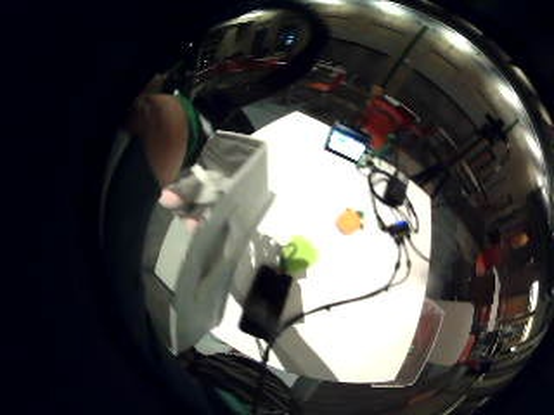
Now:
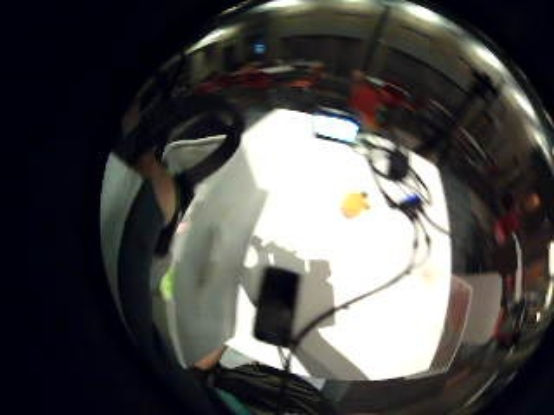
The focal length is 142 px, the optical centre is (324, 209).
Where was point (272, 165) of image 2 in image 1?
[281, 168]
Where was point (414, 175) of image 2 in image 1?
[407, 203]
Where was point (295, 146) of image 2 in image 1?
[305, 154]
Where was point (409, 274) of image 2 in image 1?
[387, 290]
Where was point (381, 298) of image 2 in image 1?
[359, 308]
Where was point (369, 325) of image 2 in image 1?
[344, 331]
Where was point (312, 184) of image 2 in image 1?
[315, 195]
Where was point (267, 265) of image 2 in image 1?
[262, 263]
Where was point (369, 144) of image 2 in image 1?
[373, 167]
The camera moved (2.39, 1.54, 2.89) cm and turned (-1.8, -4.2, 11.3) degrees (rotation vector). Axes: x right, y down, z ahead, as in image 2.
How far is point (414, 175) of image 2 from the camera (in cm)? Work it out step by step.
In image 1: (407, 203)
Lens distortion: too large to triangulate
Estimated depth ≈ 39.7 cm
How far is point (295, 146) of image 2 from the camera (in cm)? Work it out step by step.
In image 1: (305, 154)
Lens distortion: too large to triangulate
Estimated depth ≈ 39.3 cm
